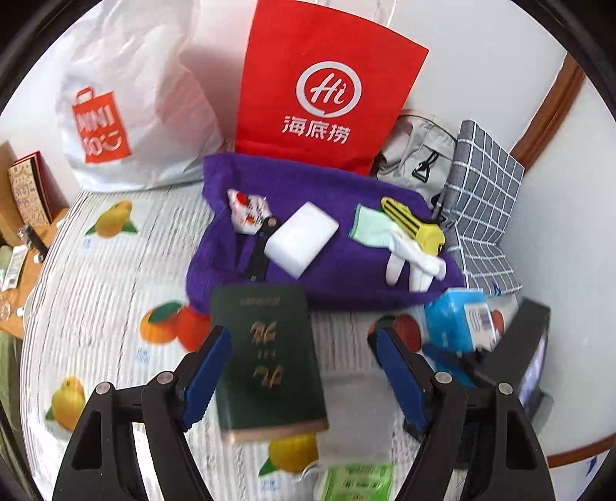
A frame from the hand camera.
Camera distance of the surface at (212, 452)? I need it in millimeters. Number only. 154
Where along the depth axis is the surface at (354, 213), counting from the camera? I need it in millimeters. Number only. 348
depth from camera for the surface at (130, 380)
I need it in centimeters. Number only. 16.4
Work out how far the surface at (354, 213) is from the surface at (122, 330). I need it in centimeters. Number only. 34.3
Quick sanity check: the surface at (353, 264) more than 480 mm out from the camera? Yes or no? no
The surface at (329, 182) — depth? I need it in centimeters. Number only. 34.9
